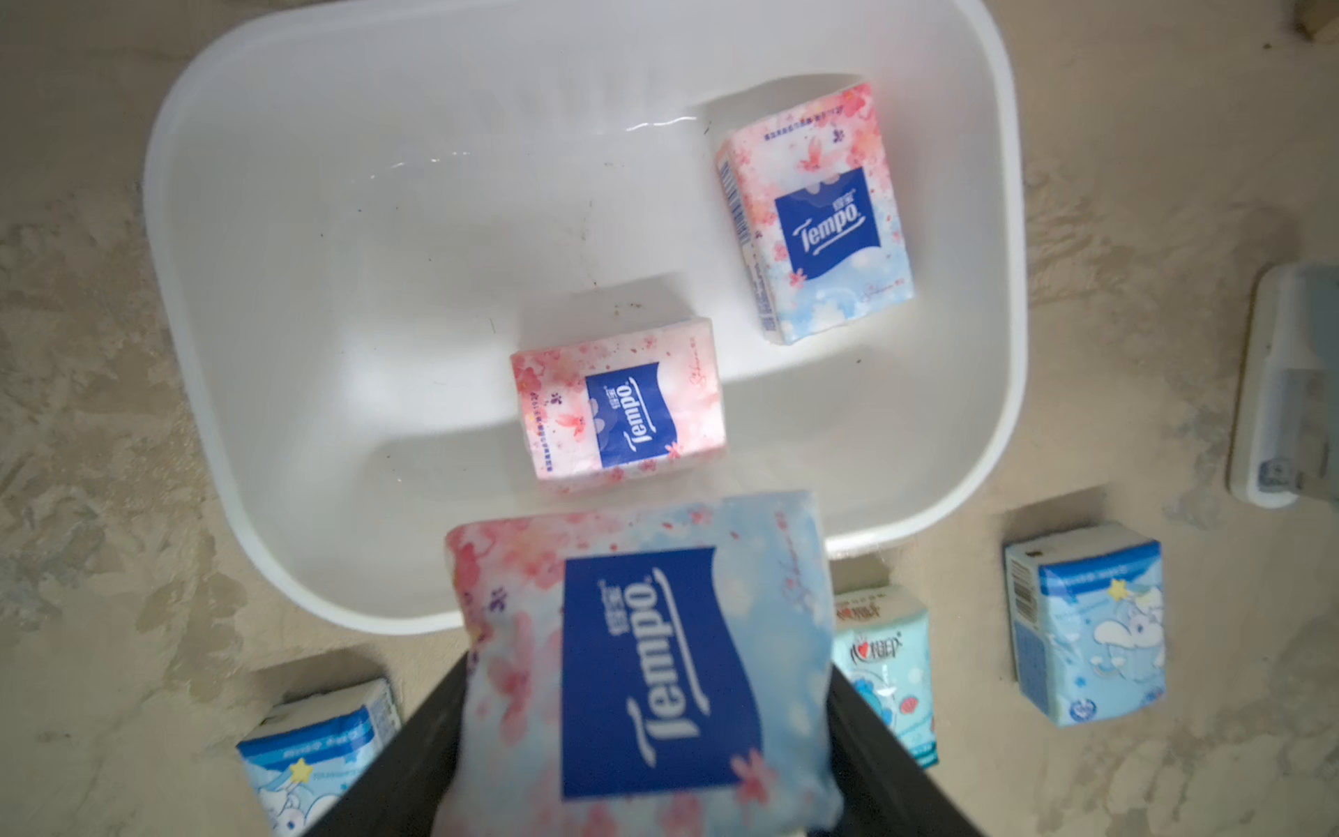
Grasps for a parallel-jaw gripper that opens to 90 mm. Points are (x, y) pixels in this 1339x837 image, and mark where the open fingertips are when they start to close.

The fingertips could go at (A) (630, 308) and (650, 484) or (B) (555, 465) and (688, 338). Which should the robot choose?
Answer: A

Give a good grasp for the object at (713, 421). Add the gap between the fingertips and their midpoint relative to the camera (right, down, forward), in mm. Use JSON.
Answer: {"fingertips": [[605, 306], [637, 492]], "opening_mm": 71, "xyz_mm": [-11, -1, 187]}

